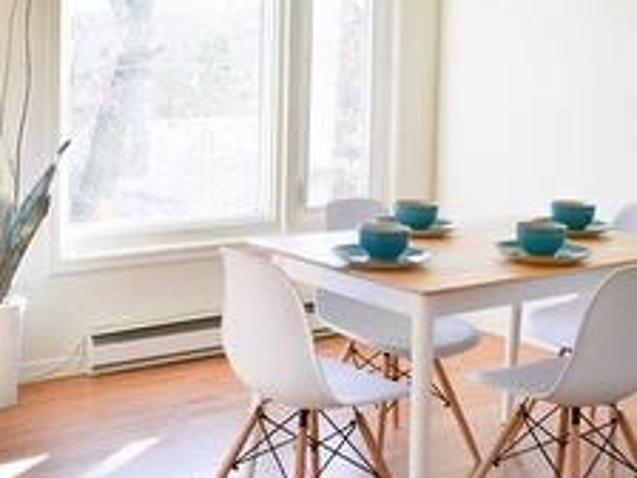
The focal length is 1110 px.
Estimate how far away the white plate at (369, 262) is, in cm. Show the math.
Edge pixels: (333, 252), (429, 257)
Actual size ≈ 25.7 cm
Size in the image = √((429 − 333)² + (257 − 252)²) = 96 px
Depth = focal length × actual size ÷ size in the image = 1110 × 25.7 ÷ 96 = 297.2 cm
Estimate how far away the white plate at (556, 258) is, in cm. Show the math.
Edge pixels: (499, 252), (589, 251)
Actual size ≈ 25.0 cm
Size in the image = √((589 − 499)² + (252 − 251)²) = 90 px
Depth = focal length × actual size ÷ size in the image = 1110 × 25.0 ÷ 90 = 308.3 cm
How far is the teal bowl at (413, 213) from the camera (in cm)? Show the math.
Edge pixels: (393, 214), (439, 214)
Actual size ≈ 14.1 cm
Size in the image = 439 − 393 = 46 px
Depth = focal length × actual size ÷ size in the image = 1110 × 14.1 ÷ 46 = 340.2 cm
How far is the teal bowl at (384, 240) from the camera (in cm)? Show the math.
Edge pixels: (357, 240), (410, 240)
Actual size ≈ 14.0 cm
Size in the image = 410 − 357 = 53 px
Depth = focal length × actual size ÷ size in the image = 1110 × 14.0 ÷ 53 = 293.2 cm
